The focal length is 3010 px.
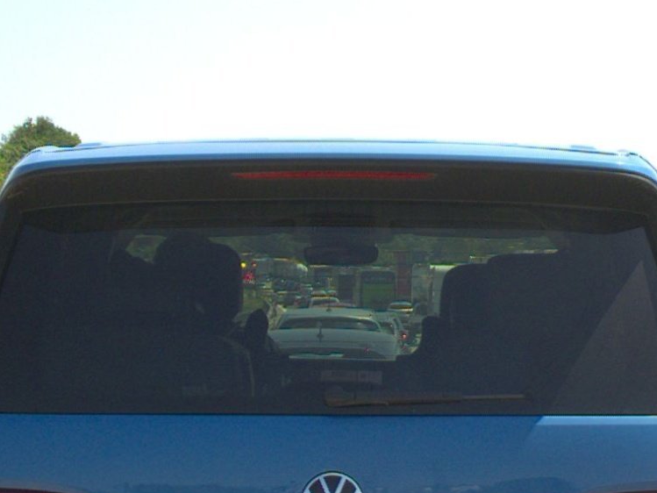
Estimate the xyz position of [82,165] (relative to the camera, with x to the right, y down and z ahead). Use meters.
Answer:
(-0.57, -0.19, 6.98)

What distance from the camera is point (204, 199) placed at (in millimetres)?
6235

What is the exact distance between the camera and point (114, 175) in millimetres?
6089

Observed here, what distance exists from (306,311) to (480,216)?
44cm

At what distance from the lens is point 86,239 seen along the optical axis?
247 inches

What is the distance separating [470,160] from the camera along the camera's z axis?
675cm

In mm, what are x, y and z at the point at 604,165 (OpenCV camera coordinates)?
(596, -174, 6477)

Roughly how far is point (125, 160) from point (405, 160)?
77cm

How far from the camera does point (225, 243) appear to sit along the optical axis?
20.5ft

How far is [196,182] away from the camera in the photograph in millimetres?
6166

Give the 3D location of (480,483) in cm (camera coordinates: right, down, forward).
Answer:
(31, 48, 613)

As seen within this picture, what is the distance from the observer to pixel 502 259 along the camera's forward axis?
6.18 m

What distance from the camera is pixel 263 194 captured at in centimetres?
617

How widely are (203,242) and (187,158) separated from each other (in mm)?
219

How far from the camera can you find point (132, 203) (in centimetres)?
616

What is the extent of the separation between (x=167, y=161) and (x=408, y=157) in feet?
2.03

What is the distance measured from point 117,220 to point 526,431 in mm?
939

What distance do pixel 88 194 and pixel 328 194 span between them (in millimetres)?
492
